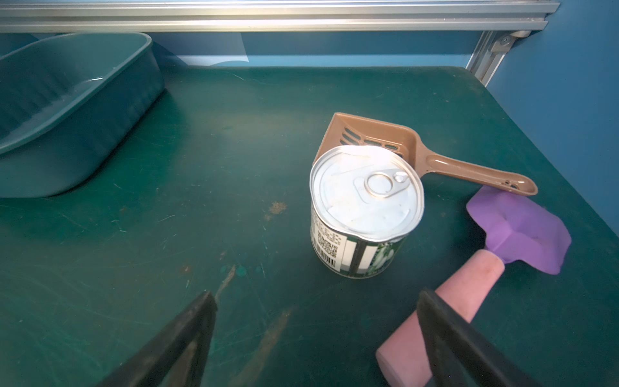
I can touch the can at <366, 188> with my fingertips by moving 0.04 m to the right, 0.02 m up and 0.07 m forward.
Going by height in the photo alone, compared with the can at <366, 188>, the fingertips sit lower.
